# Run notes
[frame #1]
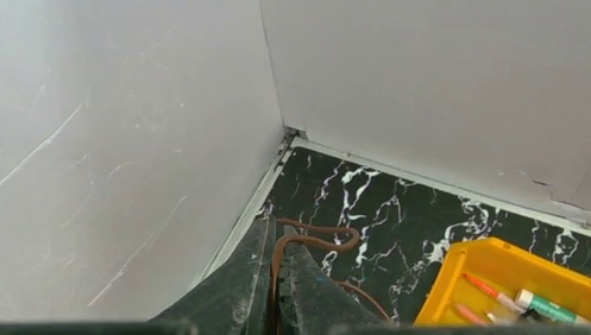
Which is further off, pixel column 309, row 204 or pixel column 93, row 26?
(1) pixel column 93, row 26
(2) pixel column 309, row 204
2
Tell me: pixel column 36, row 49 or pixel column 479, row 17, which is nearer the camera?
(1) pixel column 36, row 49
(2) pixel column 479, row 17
1
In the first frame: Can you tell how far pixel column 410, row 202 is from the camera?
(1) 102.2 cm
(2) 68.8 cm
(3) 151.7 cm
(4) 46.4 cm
2
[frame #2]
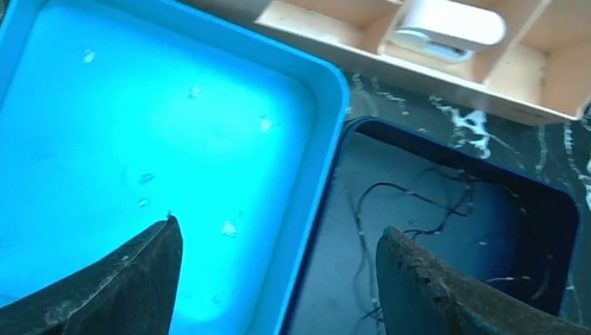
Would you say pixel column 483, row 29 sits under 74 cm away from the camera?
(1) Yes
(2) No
1
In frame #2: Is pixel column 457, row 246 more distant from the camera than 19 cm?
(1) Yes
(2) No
1
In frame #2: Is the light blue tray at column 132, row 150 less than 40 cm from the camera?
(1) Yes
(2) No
1
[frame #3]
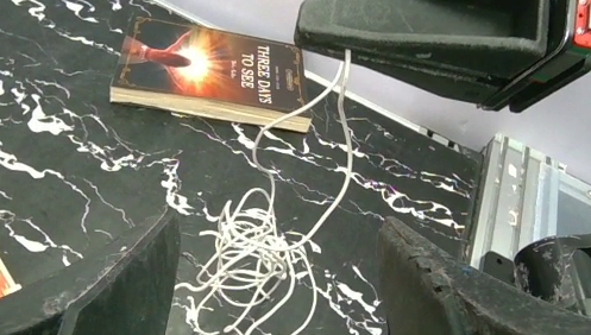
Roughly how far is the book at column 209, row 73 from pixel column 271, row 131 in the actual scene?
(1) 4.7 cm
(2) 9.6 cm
2
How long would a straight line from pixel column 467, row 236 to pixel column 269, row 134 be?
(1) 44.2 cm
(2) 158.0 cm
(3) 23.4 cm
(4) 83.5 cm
3
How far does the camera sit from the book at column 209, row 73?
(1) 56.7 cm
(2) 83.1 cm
1
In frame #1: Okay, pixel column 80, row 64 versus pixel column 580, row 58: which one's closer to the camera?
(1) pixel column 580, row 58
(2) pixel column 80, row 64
2
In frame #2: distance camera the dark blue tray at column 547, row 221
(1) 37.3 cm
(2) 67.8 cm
1
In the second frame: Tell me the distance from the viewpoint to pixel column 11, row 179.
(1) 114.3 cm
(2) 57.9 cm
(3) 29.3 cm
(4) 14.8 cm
3
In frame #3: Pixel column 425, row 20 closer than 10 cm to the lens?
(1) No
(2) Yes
1
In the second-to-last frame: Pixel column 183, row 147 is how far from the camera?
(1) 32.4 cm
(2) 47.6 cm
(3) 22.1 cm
1
